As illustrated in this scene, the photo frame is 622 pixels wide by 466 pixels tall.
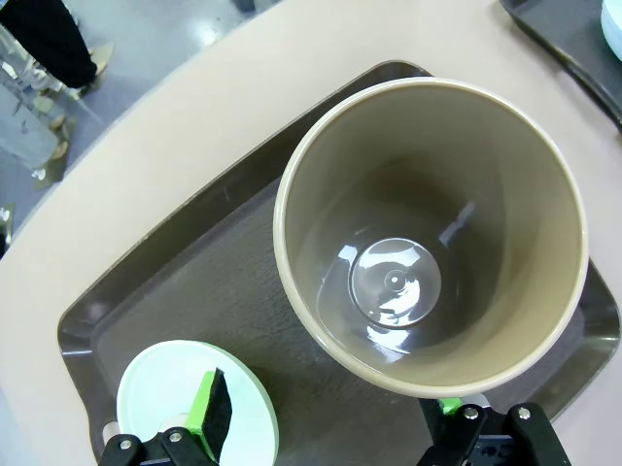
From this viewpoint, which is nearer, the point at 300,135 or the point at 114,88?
the point at 300,135

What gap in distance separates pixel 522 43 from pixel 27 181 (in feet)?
6.108

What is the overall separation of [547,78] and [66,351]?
0.520 metres

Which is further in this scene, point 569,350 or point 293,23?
point 293,23

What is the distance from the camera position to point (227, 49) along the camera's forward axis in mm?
297

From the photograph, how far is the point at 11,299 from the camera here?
0.869 feet

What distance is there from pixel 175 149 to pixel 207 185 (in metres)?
0.056

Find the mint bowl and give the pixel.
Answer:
(165, 388)

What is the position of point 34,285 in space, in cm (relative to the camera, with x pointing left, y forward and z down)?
(26.0, 26.5, 4.4)

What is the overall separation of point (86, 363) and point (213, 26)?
1.573 meters

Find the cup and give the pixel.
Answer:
(428, 233)

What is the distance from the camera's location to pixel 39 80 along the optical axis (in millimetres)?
1219

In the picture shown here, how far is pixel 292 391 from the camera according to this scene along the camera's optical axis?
0.230 metres

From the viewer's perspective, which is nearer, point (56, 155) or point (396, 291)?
point (396, 291)

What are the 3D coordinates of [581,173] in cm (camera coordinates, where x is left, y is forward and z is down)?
(-25.7, 25.2, -6.3)

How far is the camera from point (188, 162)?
0.900 ft

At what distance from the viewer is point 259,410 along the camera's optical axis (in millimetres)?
203

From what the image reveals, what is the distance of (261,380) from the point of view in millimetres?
234

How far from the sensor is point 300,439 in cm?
22.2
